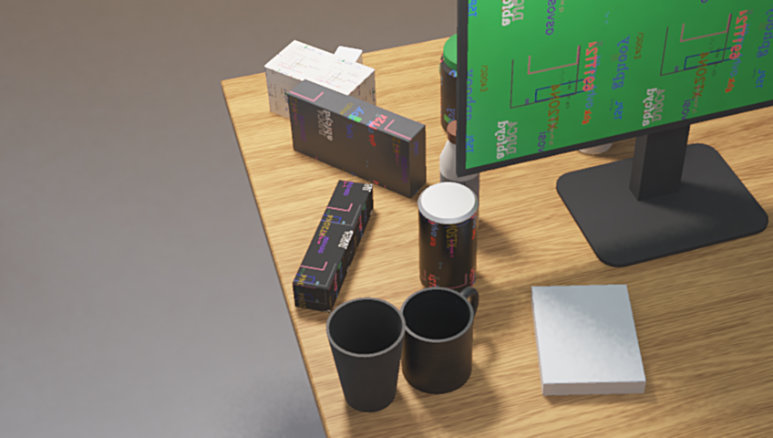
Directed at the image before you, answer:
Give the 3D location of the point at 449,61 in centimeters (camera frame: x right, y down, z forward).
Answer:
(7.9, -19.6, 151.4)

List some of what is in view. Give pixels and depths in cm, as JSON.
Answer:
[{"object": "box", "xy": [333, 246], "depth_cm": 139.5}, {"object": "mug", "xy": [438, 321], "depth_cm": 131.5}]

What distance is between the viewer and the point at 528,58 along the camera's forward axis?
1.264 meters

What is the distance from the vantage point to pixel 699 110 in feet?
4.564

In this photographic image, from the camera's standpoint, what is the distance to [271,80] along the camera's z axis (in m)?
1.605

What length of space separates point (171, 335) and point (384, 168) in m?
1.076

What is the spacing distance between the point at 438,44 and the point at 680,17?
1.701ft

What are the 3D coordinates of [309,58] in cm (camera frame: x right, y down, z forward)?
(-10.2, -21.1, 160.2)

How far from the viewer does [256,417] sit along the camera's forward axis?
7.496 ft

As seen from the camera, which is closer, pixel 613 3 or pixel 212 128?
pixel 613 3

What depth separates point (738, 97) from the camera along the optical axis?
4.578 feet

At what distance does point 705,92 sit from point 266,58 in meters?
1.892

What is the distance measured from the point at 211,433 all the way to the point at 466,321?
109.8cm

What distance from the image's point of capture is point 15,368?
2392mm

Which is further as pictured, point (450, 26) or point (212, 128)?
point (450, 26)

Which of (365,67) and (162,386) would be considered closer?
(365,67)

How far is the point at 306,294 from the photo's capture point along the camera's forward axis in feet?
4.466

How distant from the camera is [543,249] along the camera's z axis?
1437 millimetres
